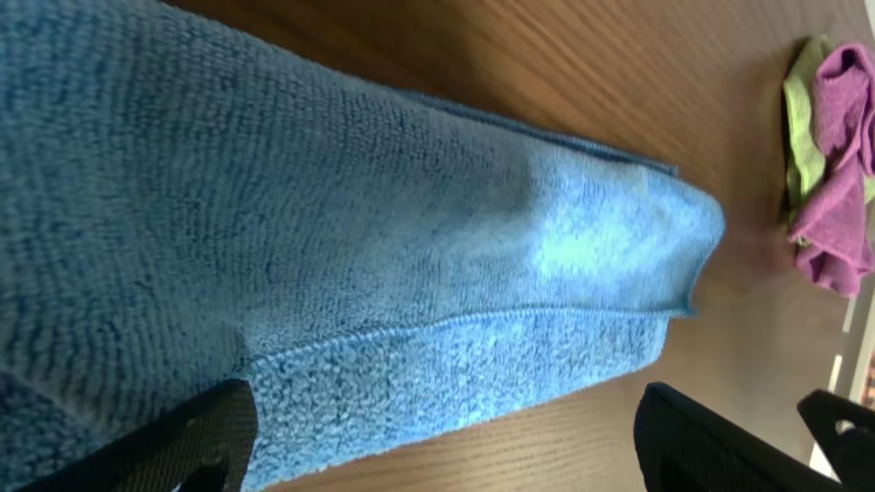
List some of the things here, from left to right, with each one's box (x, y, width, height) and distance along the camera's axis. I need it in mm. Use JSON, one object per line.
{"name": "blue towel", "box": [0, 0, 725, 488], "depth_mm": 86}
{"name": "green cloth", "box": [783, 36, 92, 187], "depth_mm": 371}
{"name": "pink cloth", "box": [790, 44, 85, 253], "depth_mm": 403}

